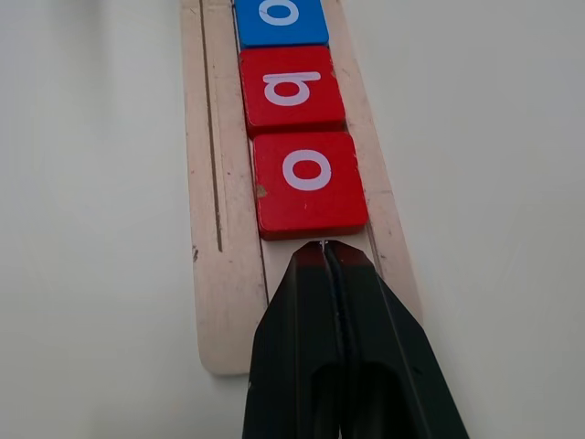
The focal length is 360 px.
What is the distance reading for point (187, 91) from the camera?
114 millimetres

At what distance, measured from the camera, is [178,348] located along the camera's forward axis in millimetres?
97

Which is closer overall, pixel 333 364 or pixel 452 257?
pixel 333 364

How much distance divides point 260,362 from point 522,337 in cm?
8.7

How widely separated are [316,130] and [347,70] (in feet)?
0.10

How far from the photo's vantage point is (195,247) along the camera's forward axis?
9.7 centimetres

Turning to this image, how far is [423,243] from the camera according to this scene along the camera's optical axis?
115 millimetres

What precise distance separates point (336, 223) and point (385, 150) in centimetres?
4.5

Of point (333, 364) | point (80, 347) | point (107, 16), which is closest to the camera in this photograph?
point (333, 364)

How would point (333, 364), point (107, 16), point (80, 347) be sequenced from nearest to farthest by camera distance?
point (333, 364) → point (80, 347) → point (107, 16)

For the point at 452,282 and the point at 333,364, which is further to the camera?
the point at 452,282

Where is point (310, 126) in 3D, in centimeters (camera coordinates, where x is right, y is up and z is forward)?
(0.7, 2.8, 10.8)

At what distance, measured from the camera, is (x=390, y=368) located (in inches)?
2.26

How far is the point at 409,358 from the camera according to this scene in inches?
2.37

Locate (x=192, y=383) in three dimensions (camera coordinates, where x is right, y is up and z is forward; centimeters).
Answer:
(-2.5, -4.3, 9.4)

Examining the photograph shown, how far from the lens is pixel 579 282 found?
0.11 meters

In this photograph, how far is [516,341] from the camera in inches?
4.16

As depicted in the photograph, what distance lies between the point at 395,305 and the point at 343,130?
0.06m

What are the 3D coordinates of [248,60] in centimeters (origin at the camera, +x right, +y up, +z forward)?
(-1.2, 5.0, 11.3)

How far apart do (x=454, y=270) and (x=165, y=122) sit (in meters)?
0.11

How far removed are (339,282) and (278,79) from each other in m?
0.07

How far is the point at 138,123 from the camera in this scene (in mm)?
124
